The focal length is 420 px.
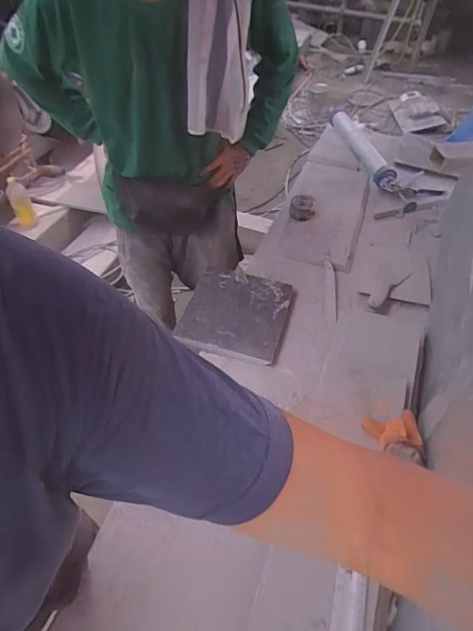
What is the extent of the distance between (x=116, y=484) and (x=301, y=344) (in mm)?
733

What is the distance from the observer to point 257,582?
599 millimetres

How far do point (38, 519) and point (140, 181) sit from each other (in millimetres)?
901

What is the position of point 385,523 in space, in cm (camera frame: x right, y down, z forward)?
(8.9, 12.4, 25.4)

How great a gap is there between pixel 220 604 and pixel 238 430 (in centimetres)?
51.3

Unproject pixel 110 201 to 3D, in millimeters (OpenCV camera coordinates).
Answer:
(-317, -287, 1069)

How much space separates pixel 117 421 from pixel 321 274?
92.1 cm

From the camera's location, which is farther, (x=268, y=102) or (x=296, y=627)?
(x=268, y=102)

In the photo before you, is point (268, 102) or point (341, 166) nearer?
point (268, 102)

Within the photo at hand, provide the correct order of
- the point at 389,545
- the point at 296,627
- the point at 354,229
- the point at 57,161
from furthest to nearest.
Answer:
the point at 57,161
the point at 354,229
the point at 296,627
the point at 389,545

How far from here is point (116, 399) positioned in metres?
0.195

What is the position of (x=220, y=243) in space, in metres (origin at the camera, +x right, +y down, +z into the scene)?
(-0.048, -0.209, 1.242)

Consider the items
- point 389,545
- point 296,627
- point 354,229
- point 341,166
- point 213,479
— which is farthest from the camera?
point 341,166

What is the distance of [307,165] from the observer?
4.588 feet

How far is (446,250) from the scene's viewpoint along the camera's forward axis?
1146mm

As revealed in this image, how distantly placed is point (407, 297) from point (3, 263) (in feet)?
3.237

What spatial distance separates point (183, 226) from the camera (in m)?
1.088

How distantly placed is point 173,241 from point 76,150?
1690mm

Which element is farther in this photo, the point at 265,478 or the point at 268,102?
the point at 268,102

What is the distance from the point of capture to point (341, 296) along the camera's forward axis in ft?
3.334

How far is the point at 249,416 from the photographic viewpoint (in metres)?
0.229

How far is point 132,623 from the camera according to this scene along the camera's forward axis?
60.5 centimetres

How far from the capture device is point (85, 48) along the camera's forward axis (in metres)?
0.806
